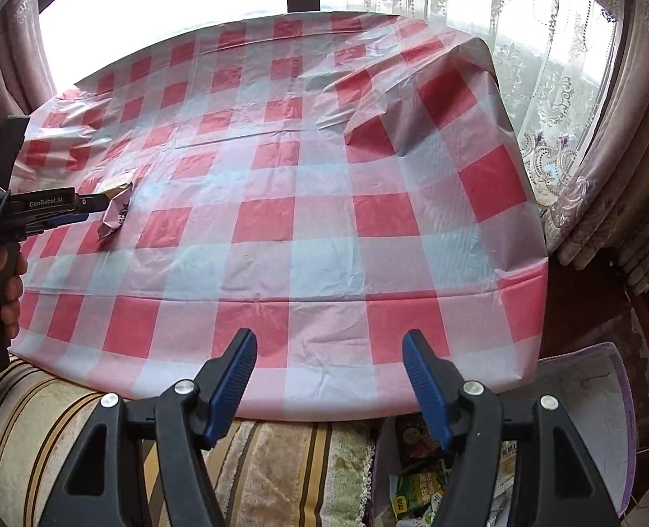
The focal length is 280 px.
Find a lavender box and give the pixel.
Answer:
[615,387]

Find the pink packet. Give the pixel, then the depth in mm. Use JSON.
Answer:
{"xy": [116, 215], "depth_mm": 257}

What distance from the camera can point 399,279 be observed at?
210 mm

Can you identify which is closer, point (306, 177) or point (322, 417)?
point (322, 417)

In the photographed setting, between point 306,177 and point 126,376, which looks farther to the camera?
point 306,177

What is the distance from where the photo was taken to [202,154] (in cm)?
33.0

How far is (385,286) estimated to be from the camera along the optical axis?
0.207 m

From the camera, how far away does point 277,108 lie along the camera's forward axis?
36.7 centimetres

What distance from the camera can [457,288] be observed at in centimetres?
20.3

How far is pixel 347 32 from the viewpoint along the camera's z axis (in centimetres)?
37.9

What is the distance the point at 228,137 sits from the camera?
347mm

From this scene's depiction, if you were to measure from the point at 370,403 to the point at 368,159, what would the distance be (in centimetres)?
25.1

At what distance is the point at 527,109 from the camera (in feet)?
1.926

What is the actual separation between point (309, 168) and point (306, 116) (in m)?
0.120

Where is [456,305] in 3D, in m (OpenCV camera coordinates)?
(0.101, 0.032, 0.194)

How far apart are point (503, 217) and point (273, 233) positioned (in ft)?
0.663

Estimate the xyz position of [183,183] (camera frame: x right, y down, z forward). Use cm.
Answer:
(-17.0, -9.5, 29.5)

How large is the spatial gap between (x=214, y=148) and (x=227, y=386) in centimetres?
34.4

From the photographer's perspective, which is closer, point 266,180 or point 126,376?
point 126,376

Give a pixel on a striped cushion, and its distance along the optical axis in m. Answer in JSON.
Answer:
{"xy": [258, 477], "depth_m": 0.109}
